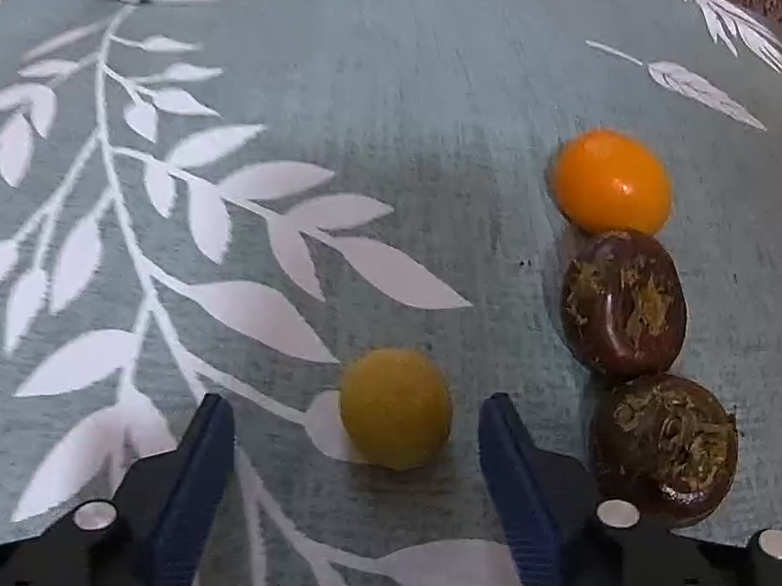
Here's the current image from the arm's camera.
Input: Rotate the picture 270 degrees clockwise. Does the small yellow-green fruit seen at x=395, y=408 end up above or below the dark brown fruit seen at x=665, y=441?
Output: below
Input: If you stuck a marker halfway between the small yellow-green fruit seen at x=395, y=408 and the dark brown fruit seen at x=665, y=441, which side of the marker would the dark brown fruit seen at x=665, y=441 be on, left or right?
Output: right
